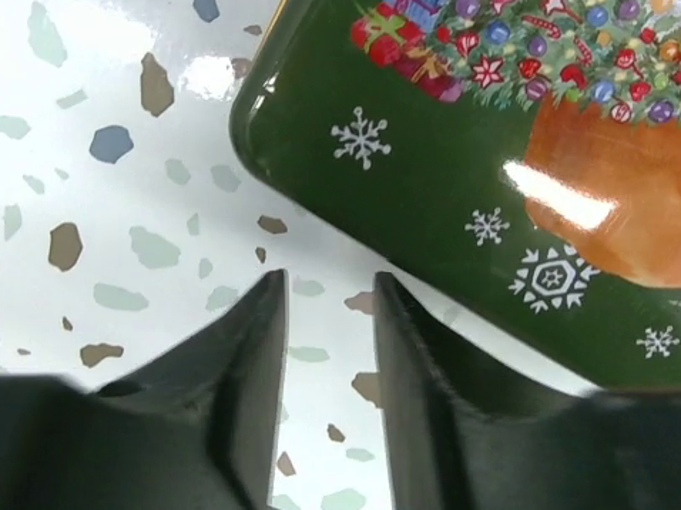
Looking at the image, how far left or right of the fingertips is the tray at x=512, y=81 in cm? Right by 3.6 centimetres
How far away does the tray at x=512, y=81 sit from the point where this was shot in cm? About 10.8 centimetres
